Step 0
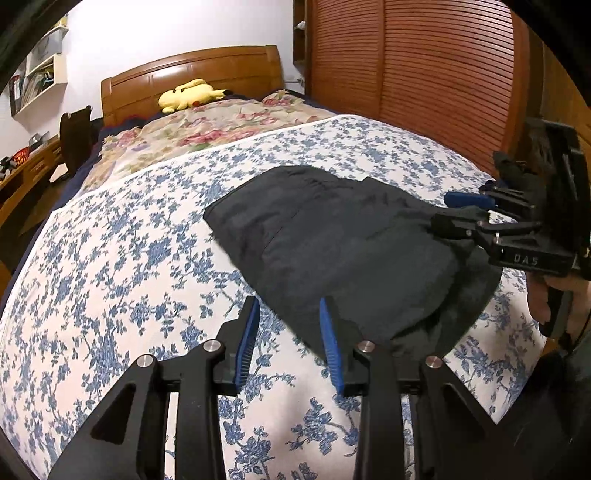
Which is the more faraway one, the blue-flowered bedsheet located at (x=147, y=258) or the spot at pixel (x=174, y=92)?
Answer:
spot at pixel (x=174, y=92)
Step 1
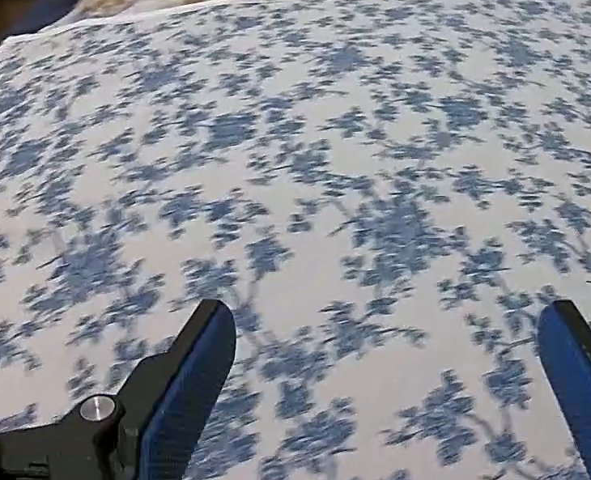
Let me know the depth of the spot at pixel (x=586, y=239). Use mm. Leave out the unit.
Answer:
290
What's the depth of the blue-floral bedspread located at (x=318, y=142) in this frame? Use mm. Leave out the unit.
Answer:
403
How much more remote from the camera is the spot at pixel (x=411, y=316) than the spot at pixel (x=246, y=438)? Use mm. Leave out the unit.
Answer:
48
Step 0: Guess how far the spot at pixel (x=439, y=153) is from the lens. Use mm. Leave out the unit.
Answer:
526
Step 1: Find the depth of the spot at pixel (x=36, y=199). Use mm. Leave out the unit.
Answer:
381
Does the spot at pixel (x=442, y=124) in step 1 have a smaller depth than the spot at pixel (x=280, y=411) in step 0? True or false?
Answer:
false
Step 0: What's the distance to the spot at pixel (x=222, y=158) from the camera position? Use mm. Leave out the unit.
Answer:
558
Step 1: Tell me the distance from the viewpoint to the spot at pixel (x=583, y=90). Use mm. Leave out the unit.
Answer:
438
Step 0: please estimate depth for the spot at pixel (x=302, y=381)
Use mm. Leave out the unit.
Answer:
176
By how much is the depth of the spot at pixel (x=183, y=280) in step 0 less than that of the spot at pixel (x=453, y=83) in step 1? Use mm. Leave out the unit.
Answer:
201
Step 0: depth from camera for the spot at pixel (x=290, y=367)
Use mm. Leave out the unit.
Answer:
187
